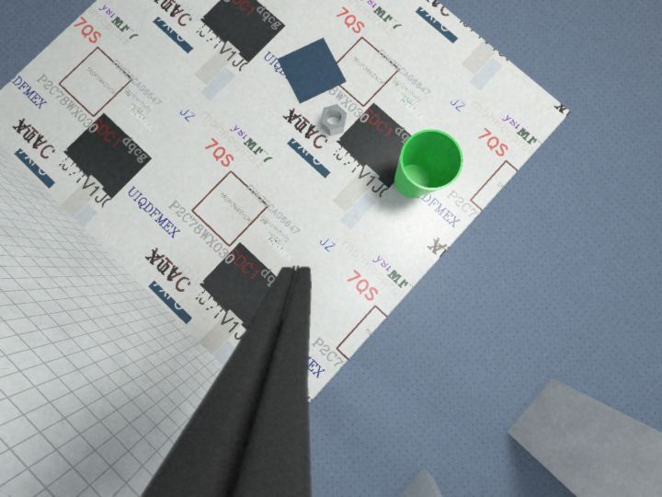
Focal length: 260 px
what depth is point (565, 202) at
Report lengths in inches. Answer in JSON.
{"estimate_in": 43.3}
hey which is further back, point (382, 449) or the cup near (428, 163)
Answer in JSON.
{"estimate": "point (382, 449)"}
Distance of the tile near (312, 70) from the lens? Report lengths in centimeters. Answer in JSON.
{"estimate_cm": 44.0}
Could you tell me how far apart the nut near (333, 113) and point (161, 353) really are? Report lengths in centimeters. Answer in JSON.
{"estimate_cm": 42.7}
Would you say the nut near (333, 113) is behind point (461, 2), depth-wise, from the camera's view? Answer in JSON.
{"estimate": false}
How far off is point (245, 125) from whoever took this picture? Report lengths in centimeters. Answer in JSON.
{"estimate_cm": 43.5}
